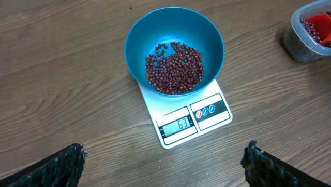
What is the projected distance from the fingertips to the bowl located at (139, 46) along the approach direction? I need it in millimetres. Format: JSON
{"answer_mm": 258}

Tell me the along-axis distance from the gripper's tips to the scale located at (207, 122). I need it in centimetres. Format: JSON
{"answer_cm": 20.3}

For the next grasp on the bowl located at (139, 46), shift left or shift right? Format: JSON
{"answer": "left"}

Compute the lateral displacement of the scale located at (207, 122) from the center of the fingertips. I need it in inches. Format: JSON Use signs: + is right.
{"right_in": 3.2}

